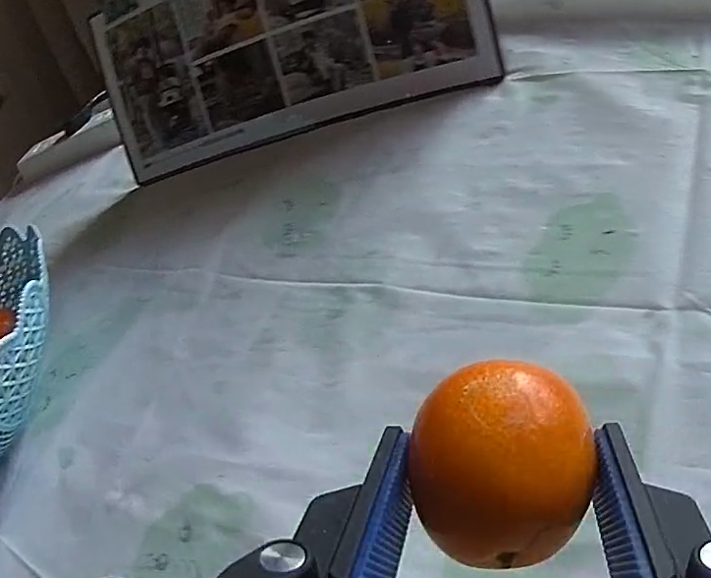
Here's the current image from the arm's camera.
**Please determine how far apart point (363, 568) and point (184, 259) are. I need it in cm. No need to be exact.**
That's roughly 29 cm.

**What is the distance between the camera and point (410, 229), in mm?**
Approximately 279 mm.

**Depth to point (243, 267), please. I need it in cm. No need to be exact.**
The depth is 31 cm.

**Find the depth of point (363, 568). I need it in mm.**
Estimated at 80 mm.

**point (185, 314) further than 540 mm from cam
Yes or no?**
No.

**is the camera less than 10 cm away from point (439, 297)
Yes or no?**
No.

